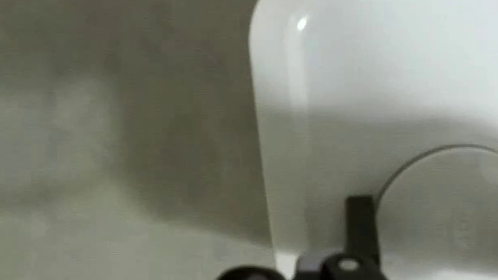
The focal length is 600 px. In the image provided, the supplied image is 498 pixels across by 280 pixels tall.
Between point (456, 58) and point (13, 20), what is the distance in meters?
0.252

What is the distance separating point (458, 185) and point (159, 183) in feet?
0.720

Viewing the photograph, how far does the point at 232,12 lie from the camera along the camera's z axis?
32.2cm

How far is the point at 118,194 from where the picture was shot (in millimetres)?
349

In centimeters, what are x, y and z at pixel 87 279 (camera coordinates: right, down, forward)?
(-9.0, 8.0, 36.1)

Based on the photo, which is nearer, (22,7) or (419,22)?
(419,22)

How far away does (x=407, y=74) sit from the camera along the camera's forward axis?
163mm

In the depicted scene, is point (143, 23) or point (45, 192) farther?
point (45, 192)

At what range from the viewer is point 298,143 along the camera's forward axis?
16.8cm

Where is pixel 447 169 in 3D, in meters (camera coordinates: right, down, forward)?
(0.052, 0.008, 0.152)

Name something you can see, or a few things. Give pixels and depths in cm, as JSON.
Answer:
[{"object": "round raised button", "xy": [463, 230], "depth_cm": 15.1}]

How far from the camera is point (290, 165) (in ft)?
0.555

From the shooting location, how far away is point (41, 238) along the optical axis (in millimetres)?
359

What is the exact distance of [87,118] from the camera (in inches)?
13.48

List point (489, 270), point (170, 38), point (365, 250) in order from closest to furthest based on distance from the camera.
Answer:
point (365, 250)
point (489, 270)
point (170, 38)

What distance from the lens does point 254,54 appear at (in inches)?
6.56

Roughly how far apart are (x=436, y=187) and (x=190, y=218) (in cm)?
21.2

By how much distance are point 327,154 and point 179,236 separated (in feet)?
0.644
